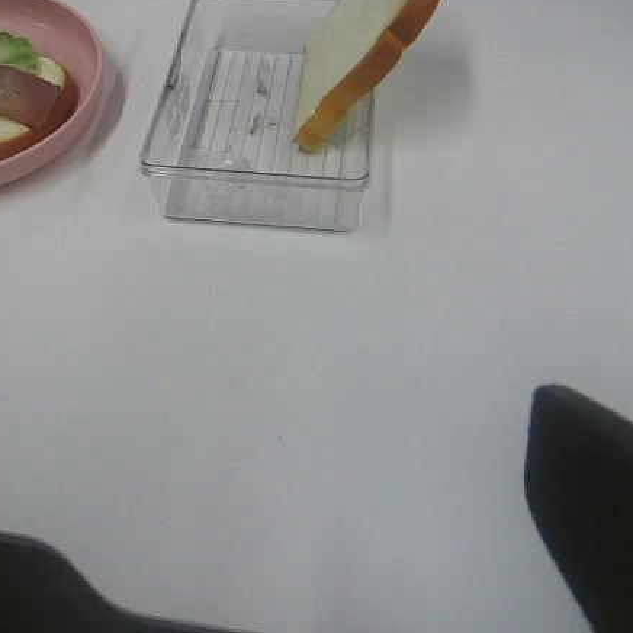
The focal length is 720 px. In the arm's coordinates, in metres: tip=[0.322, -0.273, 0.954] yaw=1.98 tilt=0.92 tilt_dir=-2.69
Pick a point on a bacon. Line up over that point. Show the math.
Bacon: pixel (10, 92)
Where the gripper would land: (257, 608)
Error right in the image ~ -0.153 m
Error up in the image ~ 0.303 m
Image right, in the arm's axes = (cos(yaw), sin(yaw)) = (cos(1.98), sin(1.98)) = (-0.398, 0.917)
Image up, in the arm's axes = (-sin(yaw), cos(yaw)) = (-0.917, -0.398)
Move = error right * image right + error up * image up = -0.153 * (-0.398, 0.917) + 0.303 * (-0.917, -0.398) = (-0.217, -0.261) m
Target = tip + move = (0.322, -0.273) + (-0.217, -0.261) = (0.105, -0.534) m
Length of the move = sqrt((-0.217)**2 + (-0.261)**2) = 0.339 m
Lined up to begin with (within 0.02 m)? 0.339 >= 0.02, so no
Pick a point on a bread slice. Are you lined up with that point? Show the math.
Bread slice: pixel (384, 9)
Where the gripper would land: (257, 608)
Error right in the image ~ 0.079 m
Error up in the image ~ 0.304 m
Image right, in the arm's axes = (cos(yaw), sin(yaw)) = (cos(1.98), sin(1.98)) = (-0.398, 0.917)
Image up, in the arm's axes = (-sin(yaw), cos(yaw)) = (-0.917, -0.398)
Move = error right * image right + error up * image up = 0.079 * (-0.398, 0.917) + 0.304 * (-0.917, -0.398) = (-0.310, -0.049) m
Target = tip + move = (0.322, -0.273) + (-0.310, -0.049) = (0.012, -0.322) m
Length of the move = sqrt((-0.310)**2 + (-0.049)**2) = 0.314 m
Lined up (within 0.02 m)? 0.314 >= 0.02, so no
